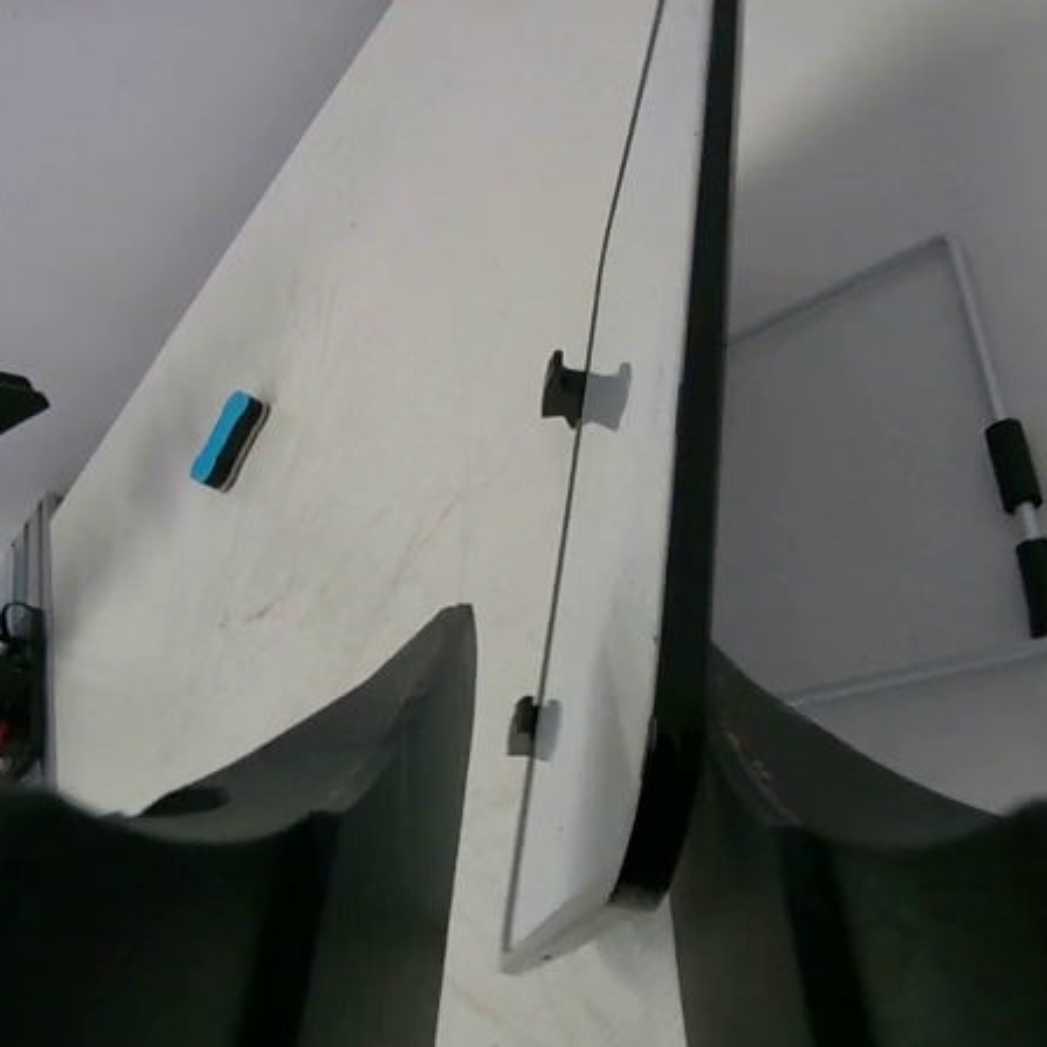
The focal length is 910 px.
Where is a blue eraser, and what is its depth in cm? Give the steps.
Position in the image: (244, 414)
Endpoints: (207, 484), (252, 399)
Span in the image = √((252 - 207)² + (484 - 399)²) = 96 px
Actual span ≈ 6.8 cm
Depth = focal length · actual span / span in the image = 910 · 6.8 / 96 = 64.5 cm
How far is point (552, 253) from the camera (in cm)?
48.1
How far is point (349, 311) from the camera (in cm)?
63.3
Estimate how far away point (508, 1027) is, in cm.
30.4
